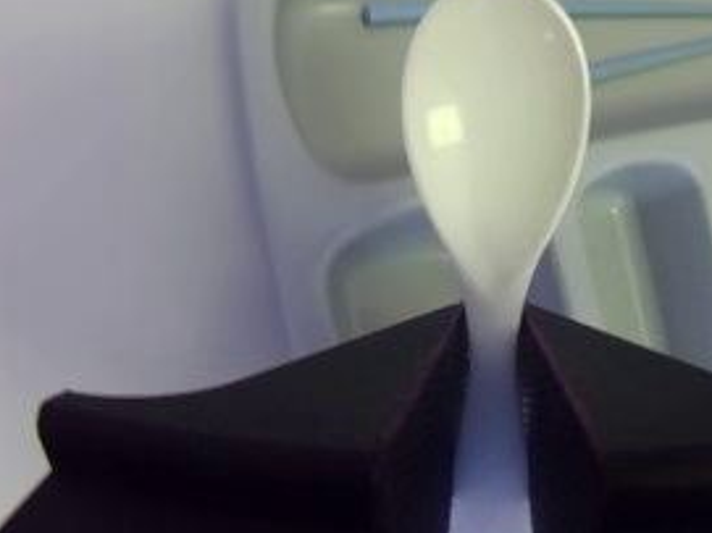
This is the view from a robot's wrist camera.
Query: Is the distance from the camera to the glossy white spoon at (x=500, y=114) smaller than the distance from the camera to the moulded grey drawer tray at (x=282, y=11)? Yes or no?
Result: yes
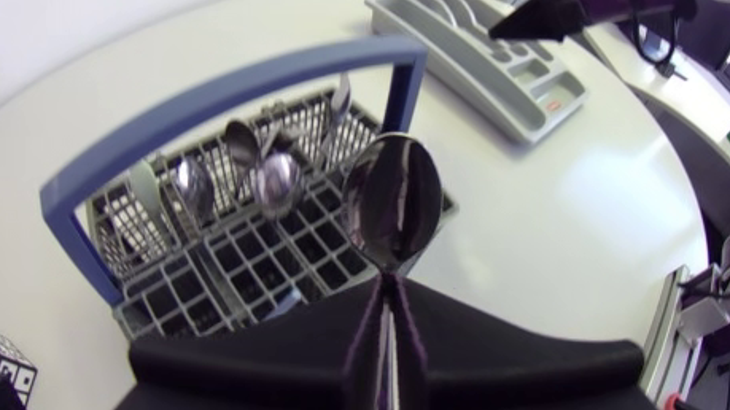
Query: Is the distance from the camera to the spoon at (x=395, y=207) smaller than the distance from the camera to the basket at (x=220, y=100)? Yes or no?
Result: yes
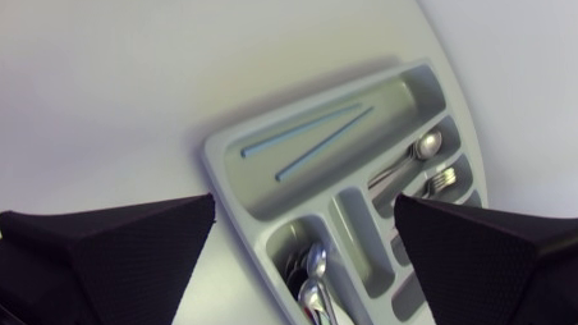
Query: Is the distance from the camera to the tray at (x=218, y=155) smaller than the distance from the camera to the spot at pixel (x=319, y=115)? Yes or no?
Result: yes
